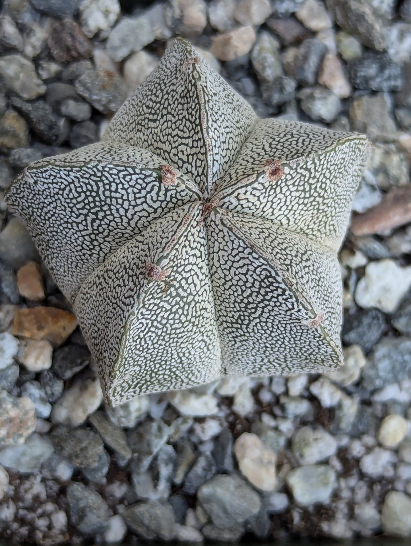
- How long do you think the dark gray stone at pixel (42, 120) is? Roughly is fine.
- 11 millimeters
